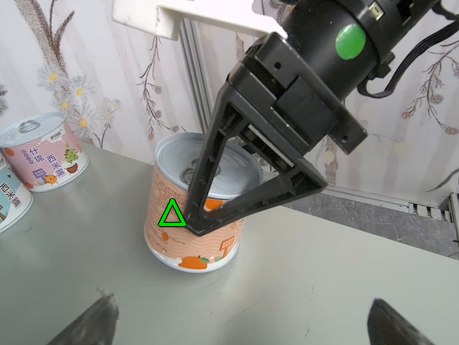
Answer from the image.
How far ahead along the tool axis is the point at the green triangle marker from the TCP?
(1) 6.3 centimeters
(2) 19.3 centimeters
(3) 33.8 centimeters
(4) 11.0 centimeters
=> 1
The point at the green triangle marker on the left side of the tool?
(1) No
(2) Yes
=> 2
